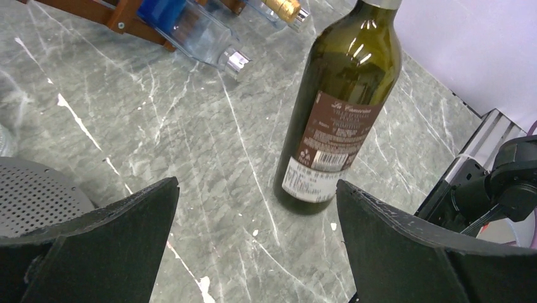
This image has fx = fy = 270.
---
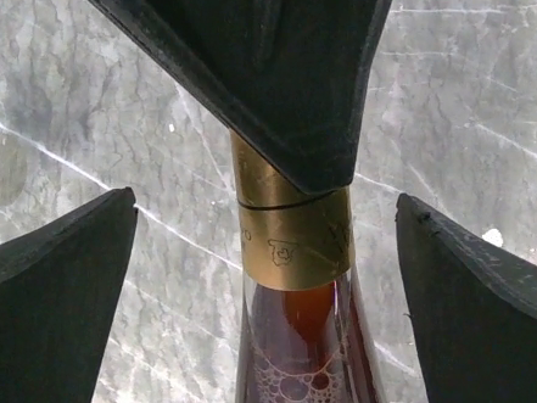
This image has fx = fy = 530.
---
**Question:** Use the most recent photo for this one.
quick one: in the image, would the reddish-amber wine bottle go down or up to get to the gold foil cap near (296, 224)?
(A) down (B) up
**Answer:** B

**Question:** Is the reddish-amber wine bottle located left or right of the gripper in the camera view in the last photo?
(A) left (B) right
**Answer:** B

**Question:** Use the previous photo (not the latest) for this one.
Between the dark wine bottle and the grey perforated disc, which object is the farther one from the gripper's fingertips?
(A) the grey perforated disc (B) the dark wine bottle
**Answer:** A

